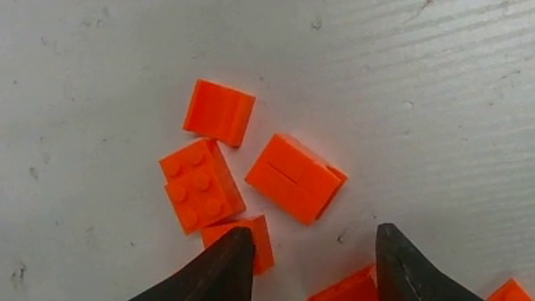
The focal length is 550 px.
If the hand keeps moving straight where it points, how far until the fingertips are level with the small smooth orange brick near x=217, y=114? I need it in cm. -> 3.5 centimetres.
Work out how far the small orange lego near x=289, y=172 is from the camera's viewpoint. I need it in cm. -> 14.9 centimetres.
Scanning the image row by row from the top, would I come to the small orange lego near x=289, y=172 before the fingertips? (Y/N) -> Y.
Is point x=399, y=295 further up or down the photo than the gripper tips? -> Down.
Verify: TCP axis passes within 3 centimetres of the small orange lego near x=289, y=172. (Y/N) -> Y.
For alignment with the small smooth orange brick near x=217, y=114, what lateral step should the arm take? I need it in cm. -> Left by 2.9 centimetres.
